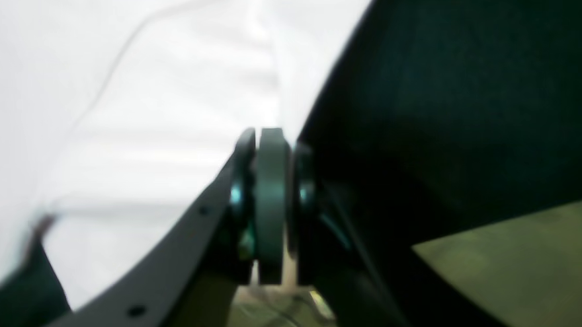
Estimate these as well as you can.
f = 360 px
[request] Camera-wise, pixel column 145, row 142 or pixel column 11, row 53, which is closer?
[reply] Pixel column 145, row 142
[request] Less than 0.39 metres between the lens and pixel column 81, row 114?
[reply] Yep
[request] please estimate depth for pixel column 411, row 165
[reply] 0.138 metres
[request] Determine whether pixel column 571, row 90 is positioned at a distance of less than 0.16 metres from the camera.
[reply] Yep
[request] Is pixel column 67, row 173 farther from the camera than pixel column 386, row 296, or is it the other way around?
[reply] Pixel column 67, row 173
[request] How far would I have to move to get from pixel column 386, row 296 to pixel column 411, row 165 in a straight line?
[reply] 0.086 metres
